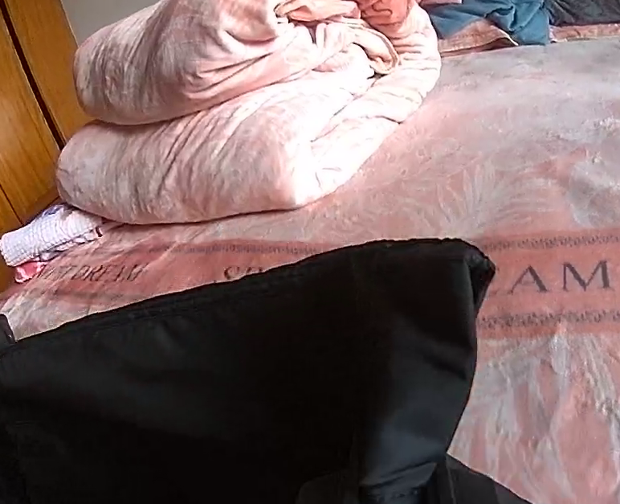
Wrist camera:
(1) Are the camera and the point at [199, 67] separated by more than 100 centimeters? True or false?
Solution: false
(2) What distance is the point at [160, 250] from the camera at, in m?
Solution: 0.718 meters
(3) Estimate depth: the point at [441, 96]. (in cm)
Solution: 90.5 centimeters
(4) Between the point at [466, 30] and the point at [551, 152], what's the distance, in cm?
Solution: 78.8 centimeters
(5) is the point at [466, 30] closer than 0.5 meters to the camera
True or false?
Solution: false
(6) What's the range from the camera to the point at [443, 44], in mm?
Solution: 1222 millimeters
